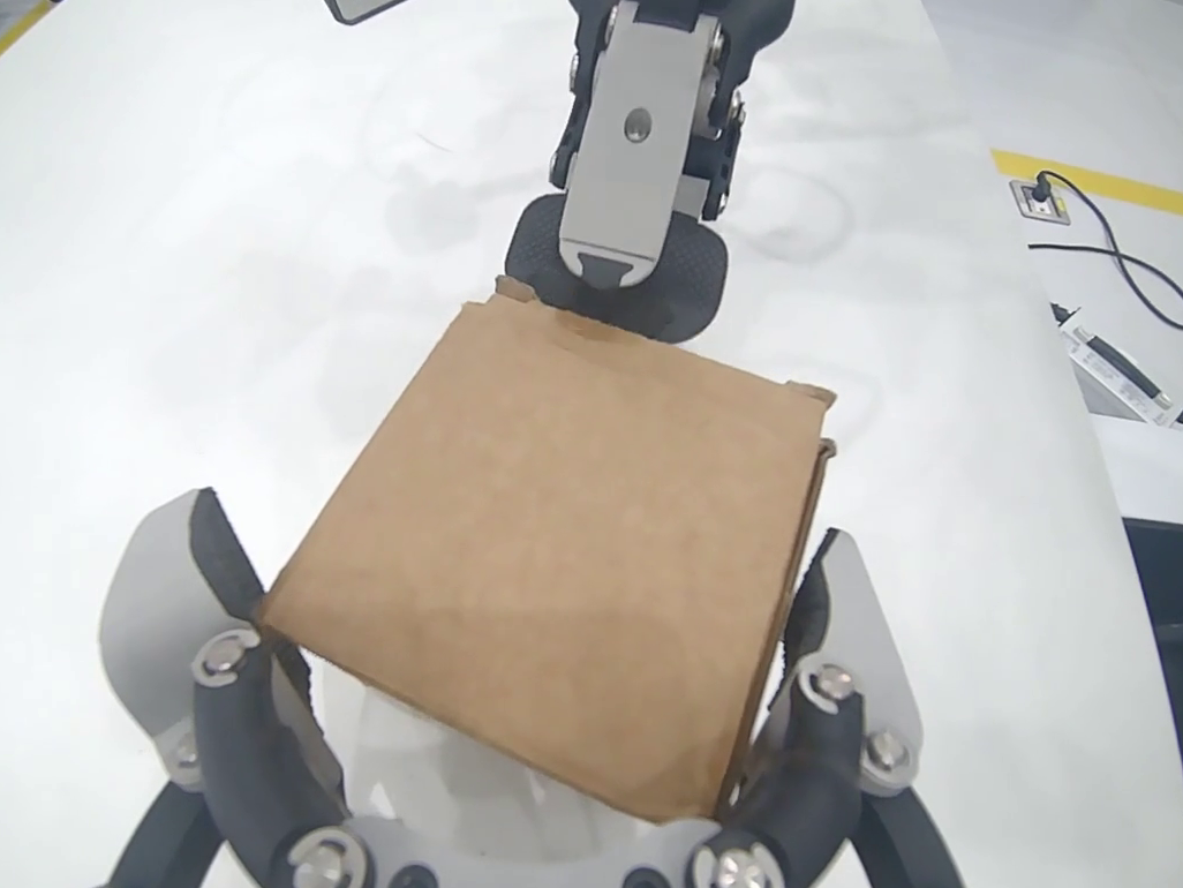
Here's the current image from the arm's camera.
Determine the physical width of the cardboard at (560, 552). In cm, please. 8.2 cm
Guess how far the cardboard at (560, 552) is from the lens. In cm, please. 9.7 cm
